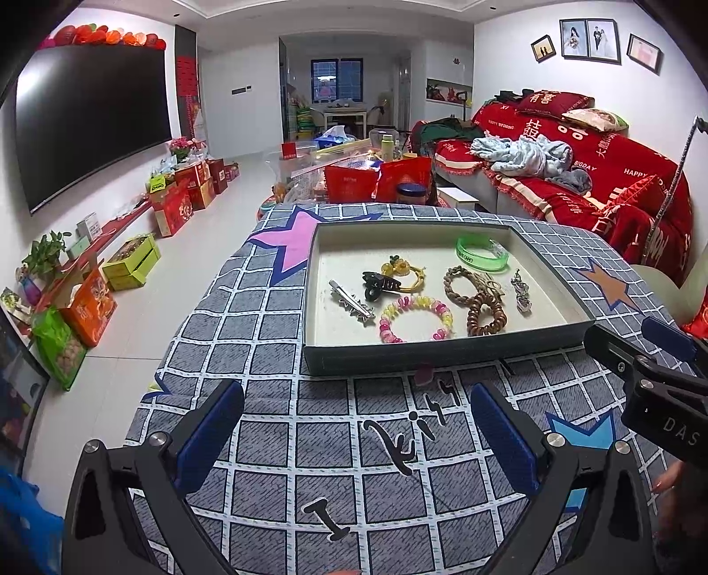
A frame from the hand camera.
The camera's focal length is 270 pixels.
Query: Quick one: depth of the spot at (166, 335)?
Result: Close to 38.5 inches.
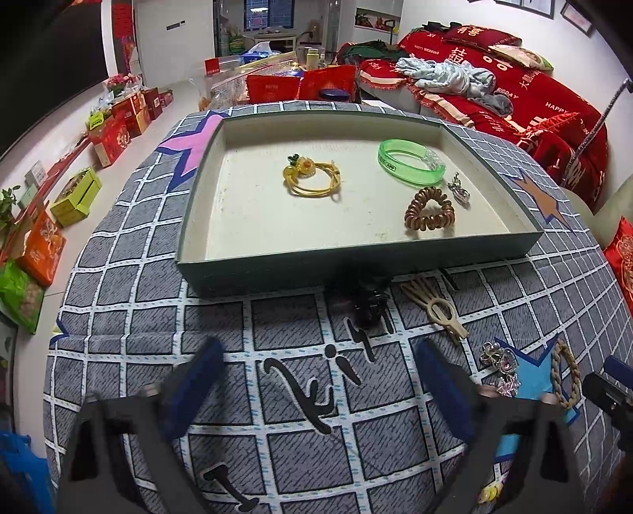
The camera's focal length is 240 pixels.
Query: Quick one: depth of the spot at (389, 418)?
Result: Close to 4.2 inches.
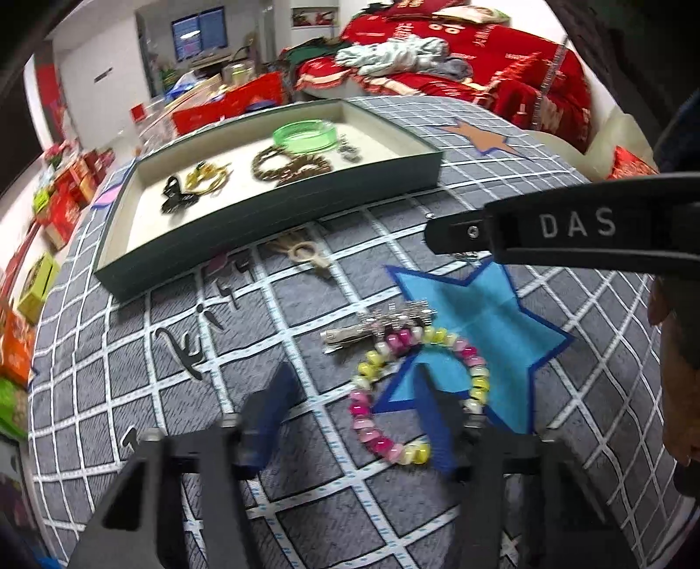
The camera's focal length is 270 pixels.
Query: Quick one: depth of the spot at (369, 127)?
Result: Close to 10.8 inches.
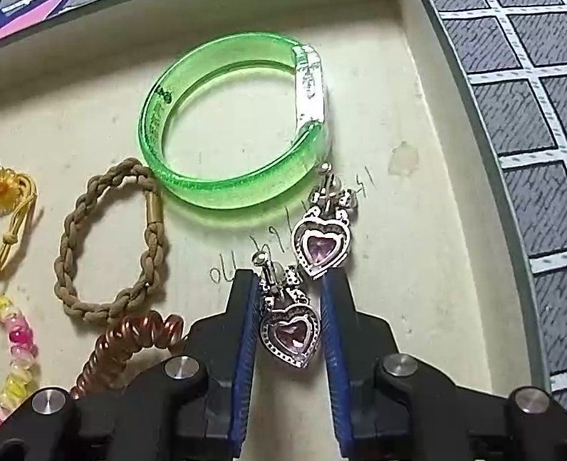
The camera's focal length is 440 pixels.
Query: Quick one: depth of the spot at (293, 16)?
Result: Close to 7.0 inches.
